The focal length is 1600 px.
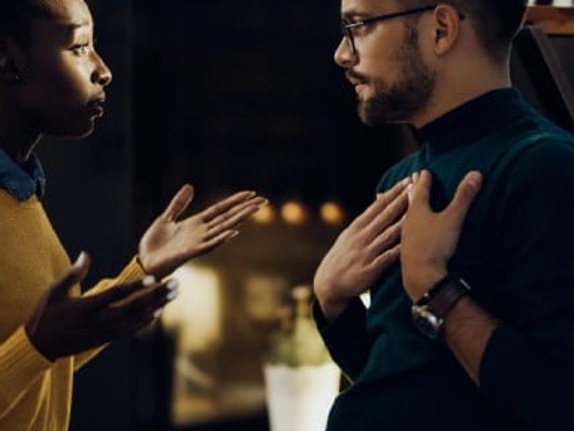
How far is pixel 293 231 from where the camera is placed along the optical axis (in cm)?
367

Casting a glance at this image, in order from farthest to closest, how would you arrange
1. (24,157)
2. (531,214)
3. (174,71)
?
1. (174,71)
2. (24,157)
3. (531,214)

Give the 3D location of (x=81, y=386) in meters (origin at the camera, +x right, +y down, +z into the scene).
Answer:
(-0.47, 0.39, 3.67)

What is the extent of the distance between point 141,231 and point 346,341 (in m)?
1.63

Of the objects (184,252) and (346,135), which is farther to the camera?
(346,135)

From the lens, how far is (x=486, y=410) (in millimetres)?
1761

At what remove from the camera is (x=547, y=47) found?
260 centimetres

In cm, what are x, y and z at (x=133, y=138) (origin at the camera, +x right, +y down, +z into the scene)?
(-34, -17, 353)

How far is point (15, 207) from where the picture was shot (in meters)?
2.05

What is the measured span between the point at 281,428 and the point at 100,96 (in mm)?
1524

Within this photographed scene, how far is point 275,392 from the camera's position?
349 centimetres

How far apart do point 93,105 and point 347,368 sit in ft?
1.60

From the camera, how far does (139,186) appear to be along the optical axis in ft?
11.6

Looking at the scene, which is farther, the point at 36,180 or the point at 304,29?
the point at 304,29

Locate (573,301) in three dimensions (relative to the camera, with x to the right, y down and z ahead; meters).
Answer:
(0.29, 0.09, 1.64)

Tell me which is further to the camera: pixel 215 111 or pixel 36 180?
pixel 215 111

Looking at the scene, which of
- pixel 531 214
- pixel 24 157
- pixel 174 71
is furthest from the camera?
pixel 174 71

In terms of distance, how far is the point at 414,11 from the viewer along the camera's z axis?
1838 millimetres

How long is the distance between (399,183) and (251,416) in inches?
74.3

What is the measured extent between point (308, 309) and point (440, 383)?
1.83 m

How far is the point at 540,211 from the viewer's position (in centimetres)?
167

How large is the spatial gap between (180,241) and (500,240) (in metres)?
0.45

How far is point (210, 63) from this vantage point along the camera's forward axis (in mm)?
3594
